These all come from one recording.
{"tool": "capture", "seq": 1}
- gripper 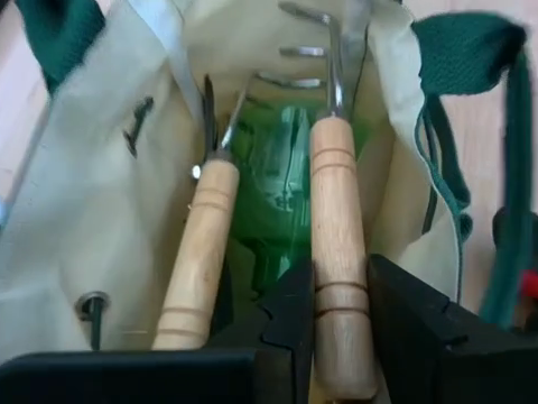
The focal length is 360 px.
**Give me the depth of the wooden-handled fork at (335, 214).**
111 mm

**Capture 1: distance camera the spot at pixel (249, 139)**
170 mm

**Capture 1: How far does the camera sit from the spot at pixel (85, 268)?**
126 mm

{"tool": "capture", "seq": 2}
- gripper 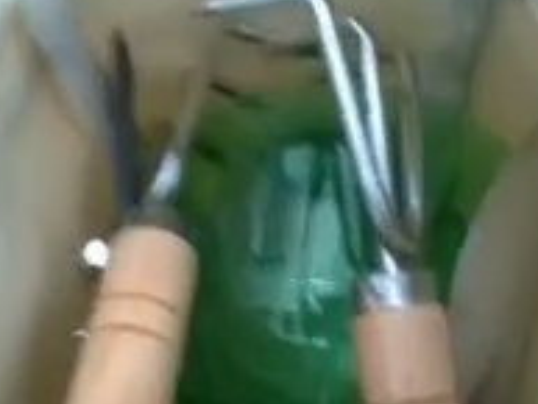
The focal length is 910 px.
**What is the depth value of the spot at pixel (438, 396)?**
143 mm

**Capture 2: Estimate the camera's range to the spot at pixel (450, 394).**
143 mm

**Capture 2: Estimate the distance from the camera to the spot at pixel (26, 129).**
174 mm

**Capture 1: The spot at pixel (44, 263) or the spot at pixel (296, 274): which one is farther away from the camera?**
the spot at pixel (44, 263)

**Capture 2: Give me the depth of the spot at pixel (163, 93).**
197 mm

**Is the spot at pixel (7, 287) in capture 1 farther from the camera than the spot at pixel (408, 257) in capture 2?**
no

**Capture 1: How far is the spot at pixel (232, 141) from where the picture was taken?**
167 mm

